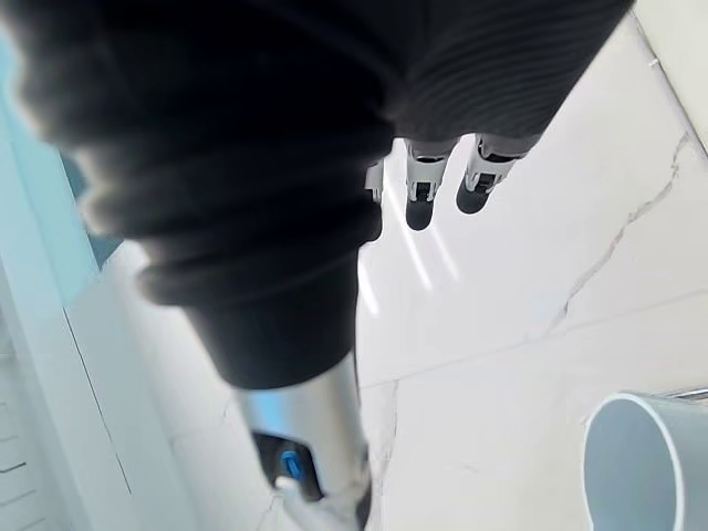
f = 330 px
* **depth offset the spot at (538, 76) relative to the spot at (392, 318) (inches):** -24.0
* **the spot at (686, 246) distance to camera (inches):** 17.8
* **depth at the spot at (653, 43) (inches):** 17.6
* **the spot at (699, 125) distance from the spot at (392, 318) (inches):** 20.8
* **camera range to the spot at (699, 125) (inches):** 16.9
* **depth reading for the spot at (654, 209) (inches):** 18.6
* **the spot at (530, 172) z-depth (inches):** 21.5
